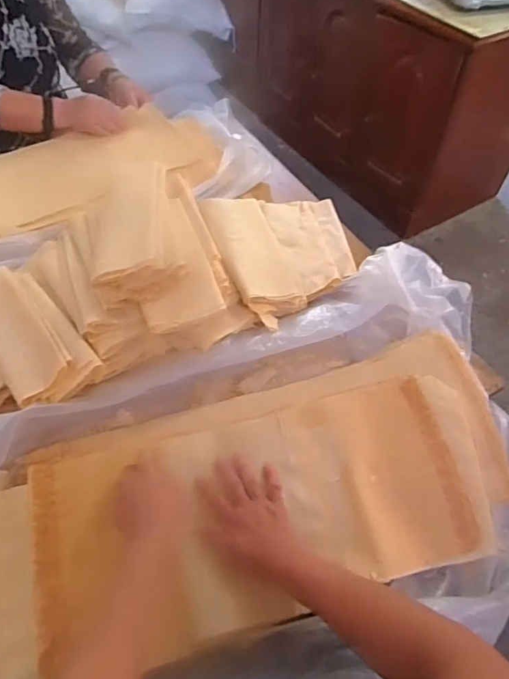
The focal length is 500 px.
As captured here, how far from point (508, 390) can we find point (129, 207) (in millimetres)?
1224

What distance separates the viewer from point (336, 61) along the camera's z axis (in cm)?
169.8

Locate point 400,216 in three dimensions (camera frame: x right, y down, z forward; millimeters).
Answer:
(516, -433, 1745)

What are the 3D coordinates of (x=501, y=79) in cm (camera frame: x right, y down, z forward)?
(72.4, -75.9, 143.5)

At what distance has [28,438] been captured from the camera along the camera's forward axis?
742 mm

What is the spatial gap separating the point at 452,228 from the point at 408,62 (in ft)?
1.946

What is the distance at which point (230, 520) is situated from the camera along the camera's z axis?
26.51 inches

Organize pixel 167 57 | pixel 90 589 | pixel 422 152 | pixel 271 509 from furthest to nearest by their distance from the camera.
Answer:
pixel 167 57
pixel 422 152
pixel 271 509
pixel 90 589

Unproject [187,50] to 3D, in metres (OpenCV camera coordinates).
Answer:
(-0.285, -1.237, 2.110)

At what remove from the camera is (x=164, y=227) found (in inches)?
30.50

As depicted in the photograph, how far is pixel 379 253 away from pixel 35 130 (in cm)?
85.2

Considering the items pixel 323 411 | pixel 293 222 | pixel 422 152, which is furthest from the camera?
pixel 422 152

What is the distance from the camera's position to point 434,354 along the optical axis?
825 mm

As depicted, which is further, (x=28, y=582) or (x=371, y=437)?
(x=371, y=437)

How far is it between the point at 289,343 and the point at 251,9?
5.723 feet

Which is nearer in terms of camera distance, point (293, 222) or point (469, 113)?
point (293, 222)

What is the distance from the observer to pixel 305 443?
76.1 centimetres

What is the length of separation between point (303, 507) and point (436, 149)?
126.4 cm

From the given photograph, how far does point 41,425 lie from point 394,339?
0.590 metres

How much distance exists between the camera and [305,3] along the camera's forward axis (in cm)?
170.9

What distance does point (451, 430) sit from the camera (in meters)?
0.780

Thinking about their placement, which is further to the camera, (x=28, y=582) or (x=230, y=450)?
(x=230, y=450)

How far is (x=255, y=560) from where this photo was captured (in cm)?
64.8
